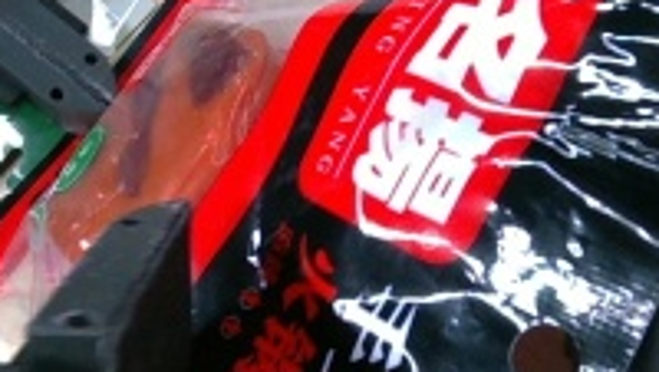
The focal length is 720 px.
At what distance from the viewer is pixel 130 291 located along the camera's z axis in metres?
0.076

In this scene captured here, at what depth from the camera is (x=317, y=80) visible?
103 mm

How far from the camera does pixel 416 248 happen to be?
0.275 ft

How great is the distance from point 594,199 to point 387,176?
0.080ft

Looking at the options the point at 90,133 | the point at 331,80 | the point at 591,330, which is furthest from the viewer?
the point at 90,133

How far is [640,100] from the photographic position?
0.078 metres

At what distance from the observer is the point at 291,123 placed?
120 millimetres

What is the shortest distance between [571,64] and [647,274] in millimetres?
25

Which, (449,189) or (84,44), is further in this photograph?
(84,44)

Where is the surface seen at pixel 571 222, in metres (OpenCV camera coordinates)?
(0.026, 0.004, 0.078)

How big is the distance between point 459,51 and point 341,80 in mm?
17

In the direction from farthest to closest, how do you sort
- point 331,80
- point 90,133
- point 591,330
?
point 90,133 > point 331,80 > point 591,330

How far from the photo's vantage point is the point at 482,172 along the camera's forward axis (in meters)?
0.083

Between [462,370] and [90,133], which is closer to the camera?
[462,370]

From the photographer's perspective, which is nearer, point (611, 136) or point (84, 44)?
point (611, 136)

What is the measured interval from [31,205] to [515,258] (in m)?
0.132

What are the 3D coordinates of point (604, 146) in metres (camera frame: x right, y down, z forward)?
(0.030, -0.004, 0.078)

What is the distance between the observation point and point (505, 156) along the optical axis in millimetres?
82

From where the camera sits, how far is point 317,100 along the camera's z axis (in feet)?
0.336

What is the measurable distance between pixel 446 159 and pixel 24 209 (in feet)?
0.417

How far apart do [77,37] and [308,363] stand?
116 millimetres

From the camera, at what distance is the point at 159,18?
17.8 cm

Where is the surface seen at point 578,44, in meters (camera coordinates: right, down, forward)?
(0.028, -0.016, 0.082)
